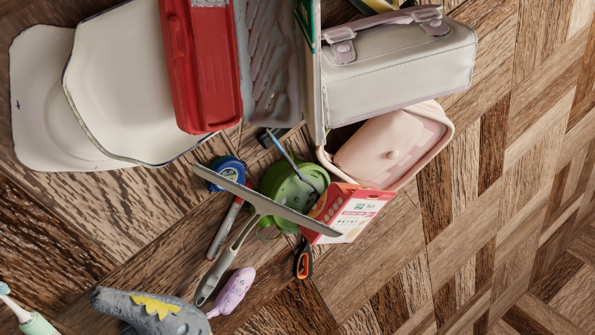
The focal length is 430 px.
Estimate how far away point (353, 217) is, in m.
0.674
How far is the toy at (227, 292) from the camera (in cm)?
74.7
